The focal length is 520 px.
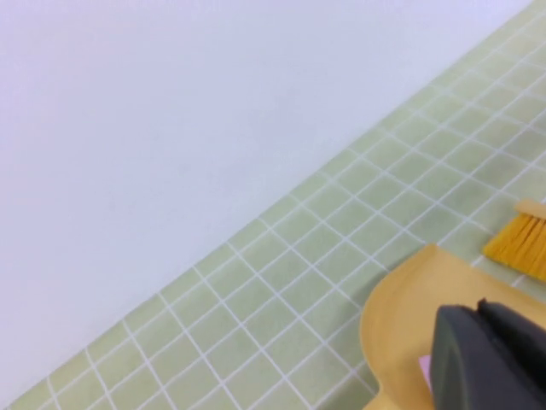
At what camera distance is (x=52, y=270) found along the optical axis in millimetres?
500

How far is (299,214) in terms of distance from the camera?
1.994ft

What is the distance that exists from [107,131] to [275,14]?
0.621 ft

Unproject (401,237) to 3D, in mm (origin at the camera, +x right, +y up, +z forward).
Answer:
(137, -22, 541)

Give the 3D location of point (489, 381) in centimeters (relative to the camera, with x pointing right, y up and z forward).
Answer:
(3.3, -2.5, 7.9)

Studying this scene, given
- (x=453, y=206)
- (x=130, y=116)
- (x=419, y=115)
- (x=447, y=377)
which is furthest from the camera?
(x=419, y=115)

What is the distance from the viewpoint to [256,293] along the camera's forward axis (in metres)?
0.553

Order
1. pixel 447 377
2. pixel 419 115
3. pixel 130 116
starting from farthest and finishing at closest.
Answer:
pixel 419 115
pixel 130 116
pixel 447 377

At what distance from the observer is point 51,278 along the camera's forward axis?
0.504 metres

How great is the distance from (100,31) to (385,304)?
13.39 inches

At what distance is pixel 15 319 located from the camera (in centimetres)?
50.6

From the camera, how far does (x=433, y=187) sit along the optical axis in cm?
57.0

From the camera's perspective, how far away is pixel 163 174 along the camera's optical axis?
1.690 ft

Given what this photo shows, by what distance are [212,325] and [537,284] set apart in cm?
31.2

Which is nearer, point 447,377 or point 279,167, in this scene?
point 447,377

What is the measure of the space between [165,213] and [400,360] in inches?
10.73

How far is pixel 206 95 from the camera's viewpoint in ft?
1.617

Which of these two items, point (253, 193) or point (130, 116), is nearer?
point (130, 116)

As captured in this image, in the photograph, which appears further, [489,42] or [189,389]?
[489,42]

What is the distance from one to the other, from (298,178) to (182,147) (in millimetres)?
170

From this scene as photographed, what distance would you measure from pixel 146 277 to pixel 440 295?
0.310 metres

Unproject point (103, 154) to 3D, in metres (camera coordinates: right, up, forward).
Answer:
(-0.149, 0.056, 0.466)

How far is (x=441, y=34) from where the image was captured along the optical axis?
0.637m
